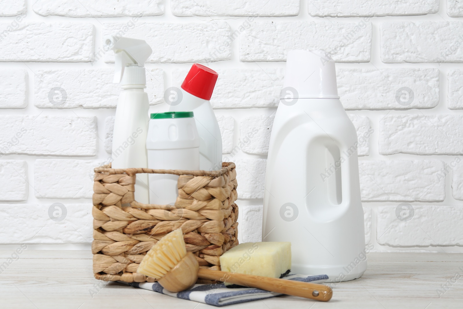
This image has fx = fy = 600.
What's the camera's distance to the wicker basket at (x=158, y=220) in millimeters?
The camera is 797 mm from the wicker basket at (x=158, y=220).
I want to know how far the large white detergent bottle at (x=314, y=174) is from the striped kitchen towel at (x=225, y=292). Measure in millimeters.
218 mm
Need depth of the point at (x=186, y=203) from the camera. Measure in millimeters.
It's about 796 mm away.
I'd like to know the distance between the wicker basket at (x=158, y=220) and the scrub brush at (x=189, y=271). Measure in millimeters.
Best guess: 79 mm.
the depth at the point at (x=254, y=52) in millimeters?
Estimated at 1060 mm.
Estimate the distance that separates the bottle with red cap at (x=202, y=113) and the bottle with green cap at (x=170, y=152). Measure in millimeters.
Straight line: 107 mm.
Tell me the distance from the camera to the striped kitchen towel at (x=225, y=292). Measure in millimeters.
I'd say 768 mm.
